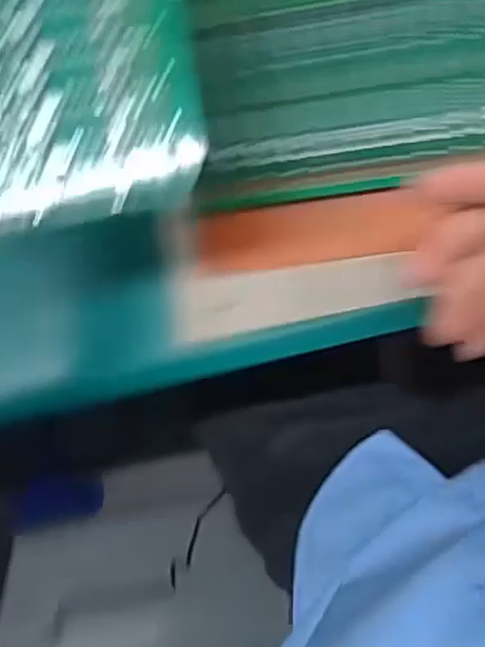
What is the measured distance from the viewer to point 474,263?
0.899 ft

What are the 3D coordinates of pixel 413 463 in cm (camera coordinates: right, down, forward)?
(12.4, 10.1, 50.8)

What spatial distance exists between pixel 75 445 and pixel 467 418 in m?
0.628

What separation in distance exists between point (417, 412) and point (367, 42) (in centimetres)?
29.9

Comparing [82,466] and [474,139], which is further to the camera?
[82,466]

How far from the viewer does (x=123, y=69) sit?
0.237 m

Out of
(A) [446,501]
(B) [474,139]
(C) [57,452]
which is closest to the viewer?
(B) [474,139]

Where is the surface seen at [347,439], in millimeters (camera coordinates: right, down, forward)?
(83, 91, 557)

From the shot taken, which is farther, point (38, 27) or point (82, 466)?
point (82, 466)

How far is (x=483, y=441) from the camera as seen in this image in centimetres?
51.5

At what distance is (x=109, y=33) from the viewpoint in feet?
0.769

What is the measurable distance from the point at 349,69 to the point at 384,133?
0.120ft

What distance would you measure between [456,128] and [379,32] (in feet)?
0.201

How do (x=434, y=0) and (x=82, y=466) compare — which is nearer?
(x=434, y=0)

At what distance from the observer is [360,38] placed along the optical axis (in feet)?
1.124

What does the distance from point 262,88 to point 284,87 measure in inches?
0.43

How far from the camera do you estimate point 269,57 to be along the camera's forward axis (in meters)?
0.351

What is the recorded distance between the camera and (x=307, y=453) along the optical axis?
557 millimetres

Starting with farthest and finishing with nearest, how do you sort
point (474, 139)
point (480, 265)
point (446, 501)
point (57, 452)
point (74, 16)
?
1. point (57, 452)
2. point (446, 501)
3. point (474, 139)
4. point (480, 265)
5. point (74, 16)

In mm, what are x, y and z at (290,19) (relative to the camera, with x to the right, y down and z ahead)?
(24, -154, 351)

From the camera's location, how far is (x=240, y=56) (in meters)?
0.352

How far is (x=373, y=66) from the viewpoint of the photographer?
0.340 metres

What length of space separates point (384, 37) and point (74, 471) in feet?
2.673
